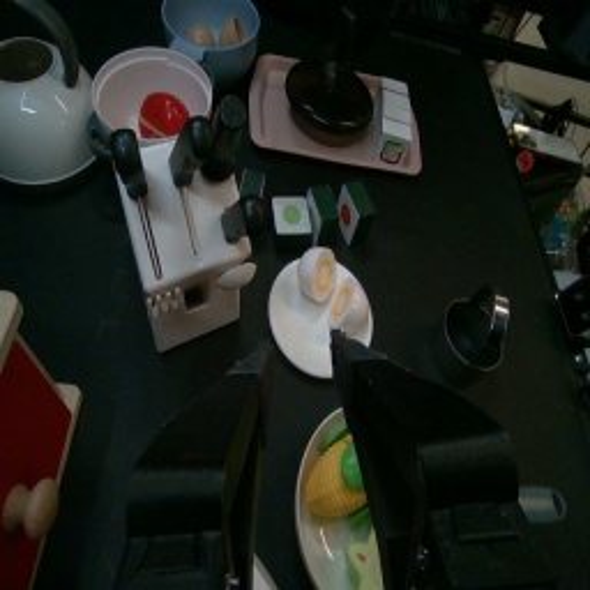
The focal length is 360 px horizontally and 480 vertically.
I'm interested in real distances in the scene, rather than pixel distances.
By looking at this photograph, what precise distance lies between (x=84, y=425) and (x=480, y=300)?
1.130 feet

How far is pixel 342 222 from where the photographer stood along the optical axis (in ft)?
1.306

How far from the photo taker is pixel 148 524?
6.9cm

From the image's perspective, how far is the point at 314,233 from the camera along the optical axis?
0.375 meters

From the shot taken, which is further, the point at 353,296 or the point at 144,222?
the point at 353,296

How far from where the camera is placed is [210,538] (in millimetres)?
69

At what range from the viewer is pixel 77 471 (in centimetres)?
27.0

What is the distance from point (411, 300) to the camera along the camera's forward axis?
383 millimetres

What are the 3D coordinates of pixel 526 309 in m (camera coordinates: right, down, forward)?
(0.259, 0.010, 0.403)

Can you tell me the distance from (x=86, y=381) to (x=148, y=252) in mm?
145

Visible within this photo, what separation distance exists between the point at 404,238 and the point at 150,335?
283mm

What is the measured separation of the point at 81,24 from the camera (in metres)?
0.488

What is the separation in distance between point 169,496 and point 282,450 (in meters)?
0.241

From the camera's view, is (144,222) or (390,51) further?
(390,51)

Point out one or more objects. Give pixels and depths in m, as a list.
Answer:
- egg (344, 307): 0.341 m

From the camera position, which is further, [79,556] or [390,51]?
[390,51]

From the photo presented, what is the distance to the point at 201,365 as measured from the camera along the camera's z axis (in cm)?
31.8

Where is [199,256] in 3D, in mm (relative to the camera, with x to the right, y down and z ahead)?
(-59, -19, 220)
